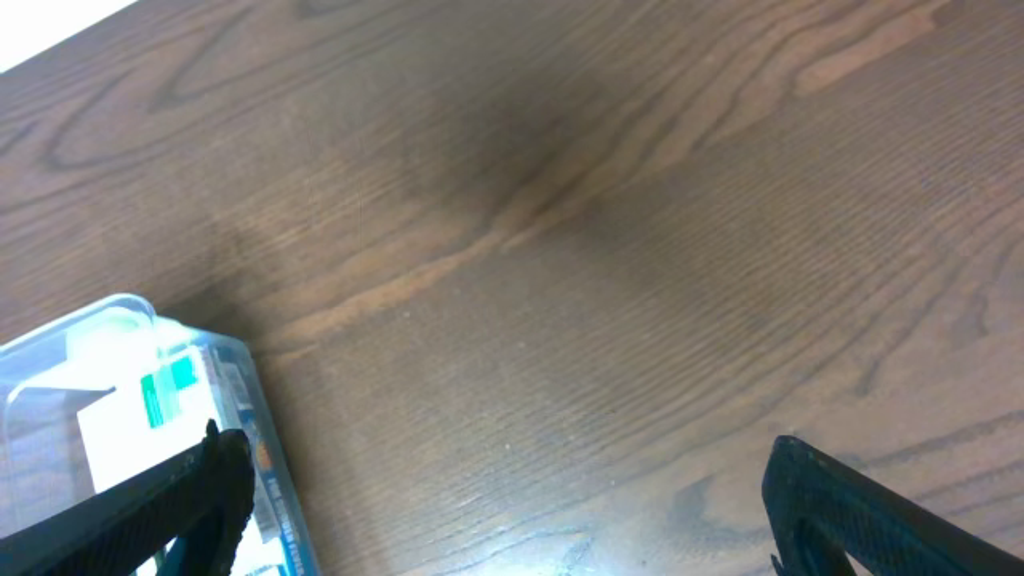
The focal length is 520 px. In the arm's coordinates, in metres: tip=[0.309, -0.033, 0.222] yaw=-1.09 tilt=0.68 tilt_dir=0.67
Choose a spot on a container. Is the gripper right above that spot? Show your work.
Container: at (119, 378)
Spot straight below the gripper: (564, 432)
Error right in the image ≈ -0.269 m
Error up in the image ≈ 0.030 m
Image right, in the arm's axes = (cos(yaw), sin(yaw)) = (cos(-1.09), sin(-1.09)) = (0.462, -0.887)
Image up, in the arm's axes = (-sin(yaw), cos(yaw)) = (0.887, 0.462)
Move = error right × image right + error up × image up = -0.269 × (0.462, -0.887) + 0.030 × (0.887, 0.462) = (-0.098, 0.252) m
Target = tip + move = (0.309, -0.033) + (-0.098, 0.252) = (0.211, 0.219) m
Length of the move = √((-0.098)² + 0.252²) = 0.270 m
Lined up (within 0.02 m)? 0.270 ≥ 0.02, so no
